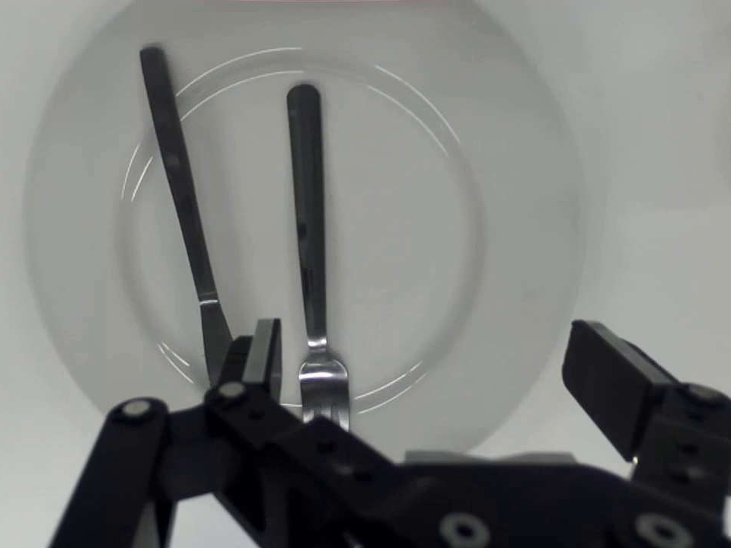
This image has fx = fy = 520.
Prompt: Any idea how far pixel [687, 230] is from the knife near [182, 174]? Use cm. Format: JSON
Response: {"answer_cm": 23.7}

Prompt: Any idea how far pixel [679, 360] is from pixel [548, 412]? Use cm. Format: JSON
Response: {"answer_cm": 6.8}

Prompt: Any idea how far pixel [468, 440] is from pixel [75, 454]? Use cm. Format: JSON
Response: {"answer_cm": 21.5}

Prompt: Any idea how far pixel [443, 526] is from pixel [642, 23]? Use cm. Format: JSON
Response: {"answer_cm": 25.1}

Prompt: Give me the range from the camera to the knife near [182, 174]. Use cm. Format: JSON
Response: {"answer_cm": 22.7}

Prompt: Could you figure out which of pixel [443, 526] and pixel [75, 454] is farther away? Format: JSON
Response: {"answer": "pixel [75, 454]"}

